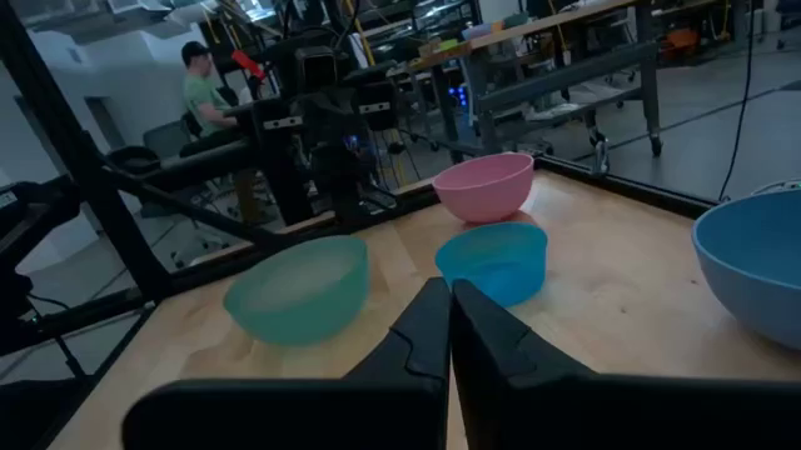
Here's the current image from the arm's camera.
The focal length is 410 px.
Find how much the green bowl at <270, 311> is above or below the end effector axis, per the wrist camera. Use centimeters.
16.1 centimeters down.
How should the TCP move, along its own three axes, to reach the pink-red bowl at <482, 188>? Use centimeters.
9.1 centimeters to the right, 8.4 centimeters down, 42.4 centimeters forward.
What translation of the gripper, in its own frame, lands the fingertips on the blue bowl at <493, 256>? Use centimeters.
9.2 centimeters to the right, 14.2 centimeters down, 33.4 centimeters forward.
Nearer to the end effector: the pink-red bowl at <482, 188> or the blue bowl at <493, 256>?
The blue bowl.
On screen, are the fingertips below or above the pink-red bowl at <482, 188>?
Below.
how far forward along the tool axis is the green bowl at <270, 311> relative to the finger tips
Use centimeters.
24.7 centimeters.
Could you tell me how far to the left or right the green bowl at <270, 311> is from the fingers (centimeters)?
14.1 centimeters to the left.
